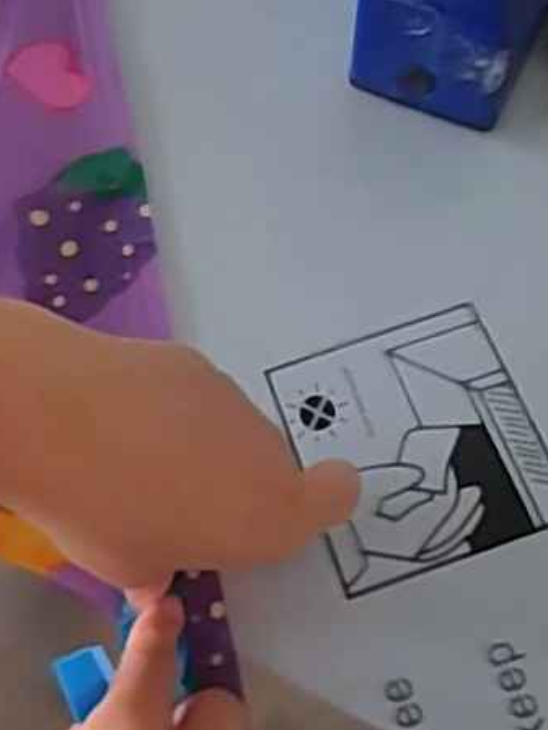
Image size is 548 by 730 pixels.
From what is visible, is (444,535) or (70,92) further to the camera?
(70,92)

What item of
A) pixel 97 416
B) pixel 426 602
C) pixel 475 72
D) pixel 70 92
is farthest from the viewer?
pixel 70 92

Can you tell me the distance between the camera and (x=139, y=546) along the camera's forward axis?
0.28 metres

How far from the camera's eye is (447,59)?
1.335ft

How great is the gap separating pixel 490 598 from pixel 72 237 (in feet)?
0.73

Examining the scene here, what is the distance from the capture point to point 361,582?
372 mm

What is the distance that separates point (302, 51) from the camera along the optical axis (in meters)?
0.47

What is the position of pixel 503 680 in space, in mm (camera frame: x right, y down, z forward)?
(77, 106, 359)

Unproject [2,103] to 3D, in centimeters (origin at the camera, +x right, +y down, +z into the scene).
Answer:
(-13.1, -12.6, 45.8)

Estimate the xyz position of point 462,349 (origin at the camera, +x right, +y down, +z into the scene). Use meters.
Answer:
(0.076, -0.007, 0.406)

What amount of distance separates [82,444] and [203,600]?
0.13 meters

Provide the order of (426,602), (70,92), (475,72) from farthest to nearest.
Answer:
1. (70,92)
2. (475,72)
3. (426,602)

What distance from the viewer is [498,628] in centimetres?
36.5

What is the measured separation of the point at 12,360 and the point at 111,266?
0.594 ft

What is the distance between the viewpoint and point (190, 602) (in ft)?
1.21

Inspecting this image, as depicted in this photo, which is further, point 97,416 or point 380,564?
point 380,564

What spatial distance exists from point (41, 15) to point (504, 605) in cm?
34.4

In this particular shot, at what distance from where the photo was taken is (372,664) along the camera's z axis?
363 mm

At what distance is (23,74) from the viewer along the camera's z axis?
45.7cm

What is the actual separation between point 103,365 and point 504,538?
17.9cm

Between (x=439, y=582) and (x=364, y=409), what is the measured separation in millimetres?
69

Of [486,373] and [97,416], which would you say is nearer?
[97,416]

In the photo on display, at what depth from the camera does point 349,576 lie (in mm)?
373
